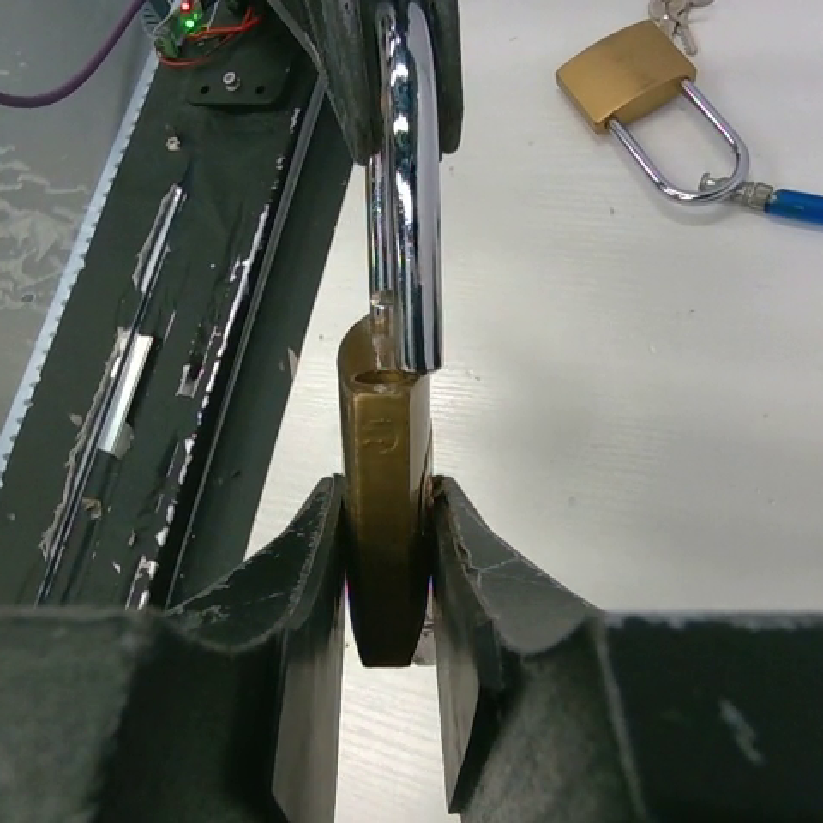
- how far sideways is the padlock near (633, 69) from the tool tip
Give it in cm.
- right by 12.3 cm
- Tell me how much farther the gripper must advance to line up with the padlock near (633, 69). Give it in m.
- approximately 0.271 m
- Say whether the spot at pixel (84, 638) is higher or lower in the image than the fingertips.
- lower
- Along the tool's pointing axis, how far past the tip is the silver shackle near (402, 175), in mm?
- approximately 18 mm
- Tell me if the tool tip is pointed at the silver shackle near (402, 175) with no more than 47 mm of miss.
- no
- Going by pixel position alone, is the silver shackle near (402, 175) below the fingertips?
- no
